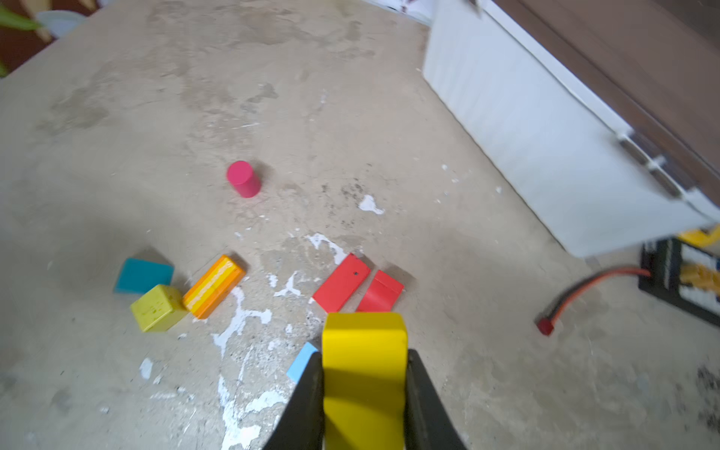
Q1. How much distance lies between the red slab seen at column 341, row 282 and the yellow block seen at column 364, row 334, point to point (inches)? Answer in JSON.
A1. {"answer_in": 7.1}

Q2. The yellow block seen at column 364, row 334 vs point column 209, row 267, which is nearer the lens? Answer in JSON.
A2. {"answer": "yellow block seen at column 364, row 334"}

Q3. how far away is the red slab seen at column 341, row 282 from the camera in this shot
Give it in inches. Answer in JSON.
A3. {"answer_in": 10.3}

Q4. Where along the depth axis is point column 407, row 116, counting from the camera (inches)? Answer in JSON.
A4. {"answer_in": 14.1}

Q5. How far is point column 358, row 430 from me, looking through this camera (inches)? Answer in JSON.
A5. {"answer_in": 3.2}

